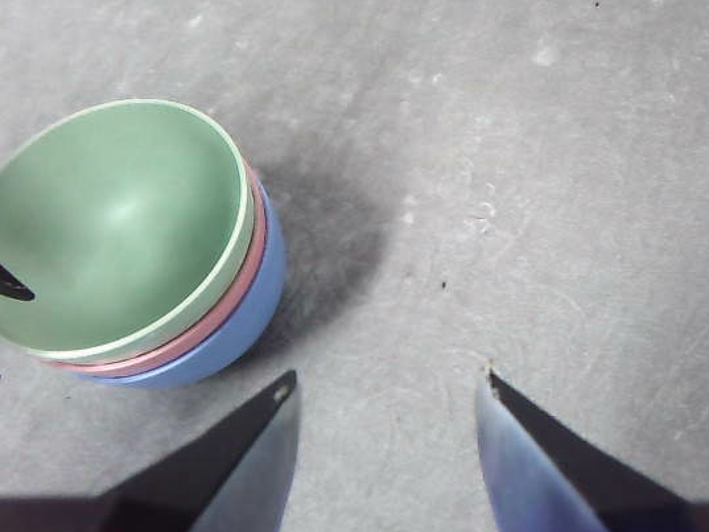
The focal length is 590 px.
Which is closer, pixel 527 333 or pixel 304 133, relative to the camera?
pixel 527 333

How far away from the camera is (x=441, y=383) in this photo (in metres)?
0.329

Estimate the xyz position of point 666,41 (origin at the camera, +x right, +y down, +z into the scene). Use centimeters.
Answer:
(20.5, -14.8, 38.4)

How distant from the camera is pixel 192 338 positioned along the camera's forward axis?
0.291 meters

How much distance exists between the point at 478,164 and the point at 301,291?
14.2 centimetres

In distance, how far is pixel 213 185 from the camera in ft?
1.194

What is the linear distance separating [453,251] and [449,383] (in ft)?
0.272

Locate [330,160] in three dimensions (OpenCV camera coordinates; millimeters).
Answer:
(-17, -75, 426)

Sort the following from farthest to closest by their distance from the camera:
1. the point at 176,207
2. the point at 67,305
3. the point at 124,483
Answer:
the point at 176,207
the point at 67,305
the point at 124,483

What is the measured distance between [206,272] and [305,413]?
11.3cm

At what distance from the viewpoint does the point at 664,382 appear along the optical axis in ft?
0.959

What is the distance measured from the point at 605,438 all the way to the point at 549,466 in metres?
0.231

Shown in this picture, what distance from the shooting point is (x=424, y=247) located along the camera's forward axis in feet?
1.215

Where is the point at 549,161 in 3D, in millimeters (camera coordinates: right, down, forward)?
(123, -66, 371)

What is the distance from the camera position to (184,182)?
1.225 ft

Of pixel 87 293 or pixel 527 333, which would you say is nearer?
pixel 527 333

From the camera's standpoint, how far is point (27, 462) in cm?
38.7

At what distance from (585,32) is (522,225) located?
0.521 feet

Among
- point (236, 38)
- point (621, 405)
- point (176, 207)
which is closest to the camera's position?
point (621, 405)

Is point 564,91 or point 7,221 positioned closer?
point 7,221

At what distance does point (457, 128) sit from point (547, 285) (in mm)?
133

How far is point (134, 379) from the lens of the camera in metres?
0.297

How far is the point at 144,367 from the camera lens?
28.9 cm
